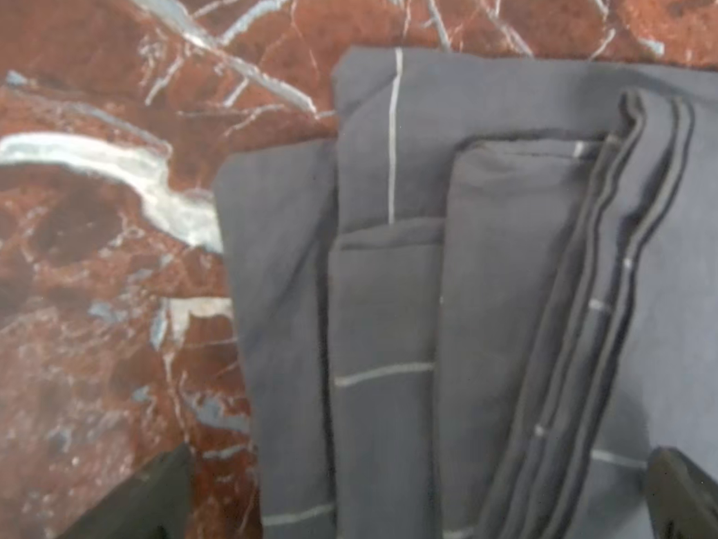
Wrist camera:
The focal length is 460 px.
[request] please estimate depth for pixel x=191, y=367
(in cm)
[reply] 10.6 centimeters
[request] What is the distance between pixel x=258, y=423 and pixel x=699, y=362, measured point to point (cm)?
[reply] 9.5 centimeters
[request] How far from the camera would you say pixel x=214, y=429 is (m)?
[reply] 0.108 meters
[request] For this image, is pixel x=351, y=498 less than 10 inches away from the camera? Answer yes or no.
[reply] yes
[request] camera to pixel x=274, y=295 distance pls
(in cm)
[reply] 10.5 centimeters
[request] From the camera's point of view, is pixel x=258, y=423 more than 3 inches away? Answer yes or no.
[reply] yes
